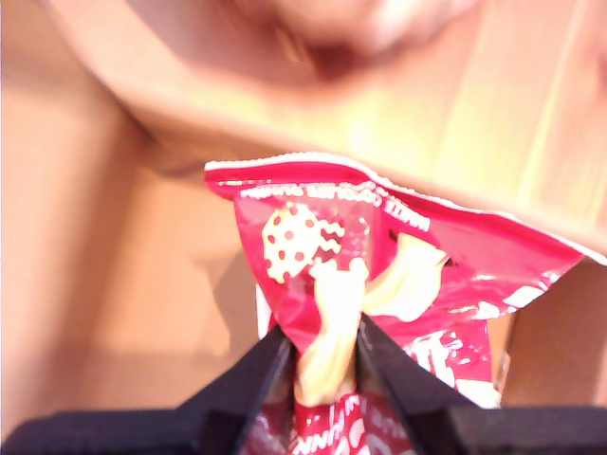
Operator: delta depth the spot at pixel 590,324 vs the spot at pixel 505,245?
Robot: Approximately 11.2 cm.
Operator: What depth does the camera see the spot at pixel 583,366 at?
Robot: 24.7 cm or so.
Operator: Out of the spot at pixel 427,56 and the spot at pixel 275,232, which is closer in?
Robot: That's the spot at pixel 275,232.
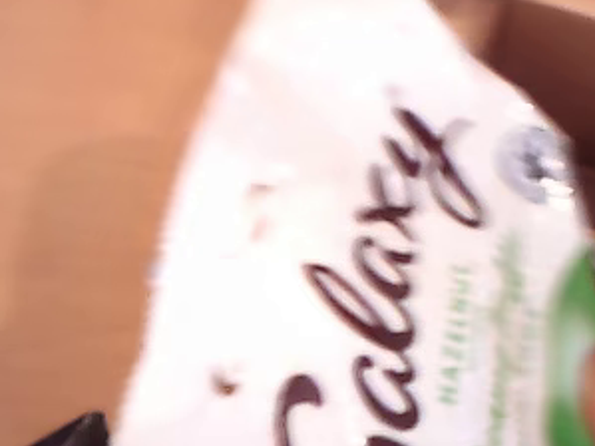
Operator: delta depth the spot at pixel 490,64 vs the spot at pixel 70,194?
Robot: Approximately 4.5 cm.
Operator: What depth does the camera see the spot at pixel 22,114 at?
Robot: 15.7 cm or so.
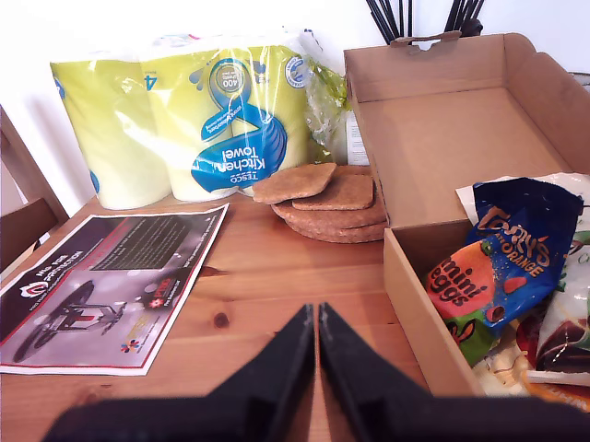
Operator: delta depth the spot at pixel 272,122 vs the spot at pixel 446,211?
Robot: Approximately 24.9 cm.
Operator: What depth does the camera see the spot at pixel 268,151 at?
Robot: 63.7 cm or so.
